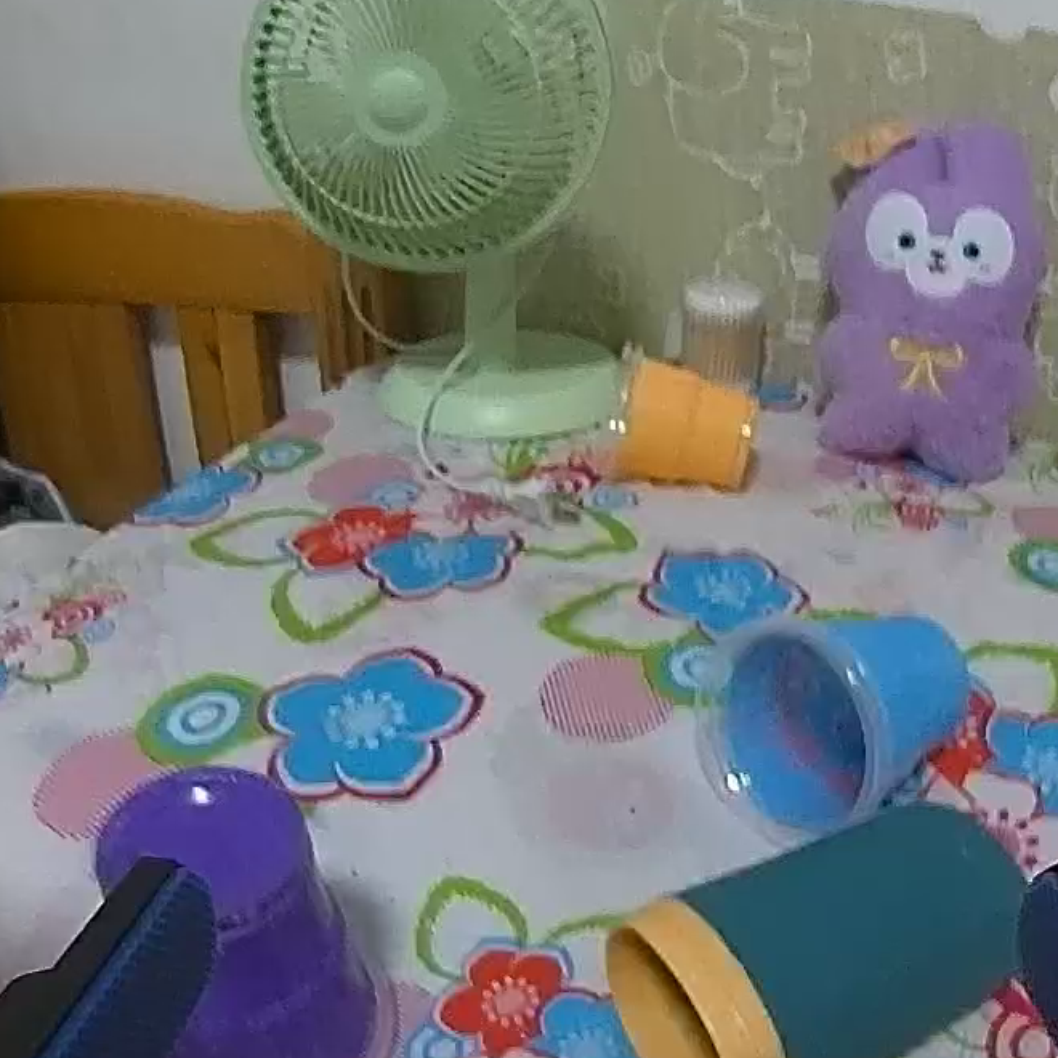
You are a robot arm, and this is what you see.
From the camera's view, to catch the green fan before it topples sideways into the purple plush toy, put the support on its left or right side?
a. left b. right
b

Would making a life-size cutout of the orange cup located at 688,428 as large as the purple plush toy really is require scaling it down?
a. no b. yes
a

Which direction, right or left, in the image should the green fan be carried to place it onto the purple plush toy?
a. left b. right
b

Which side of the blue cup located at 893,690, left or right, should a spoon go if it must sit between the blue cup located at 893,690 and the orange cup located at 688,428 in the picture?
a. left b. right
a

The orange cup located at 688,428 would fall on which page of a book spread, right or left, if the image is printed as-is?
a. left b. right
b

Which would less easily pass through a narrow gap, the orange cup located at 688,428 or the purple plush toy?
a. the orange cup b. the purple plush toy
b

